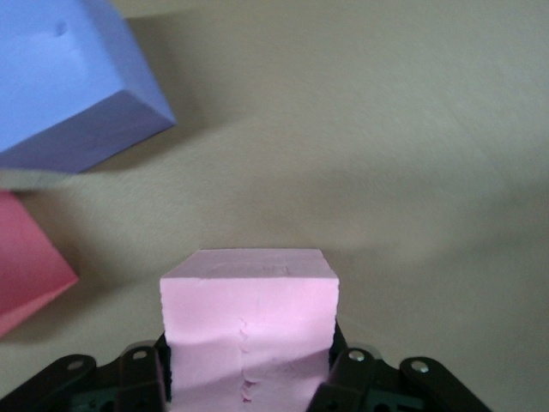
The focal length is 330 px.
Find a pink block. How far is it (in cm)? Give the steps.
Pixel: (249, 313)
Opposite edges: (165, 330), (334, 330)
Apparent size = 334 - 165 = 169 px
Physical size ≈ 6.0 cm
Depth = focal length × physical size / apparent size = 330 × 6.0 / 169 = 11.7 cm
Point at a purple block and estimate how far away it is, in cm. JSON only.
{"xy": [82, 98], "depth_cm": 11.2}
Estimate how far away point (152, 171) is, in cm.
17.2
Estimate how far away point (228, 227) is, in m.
0.175
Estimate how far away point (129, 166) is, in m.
0.172
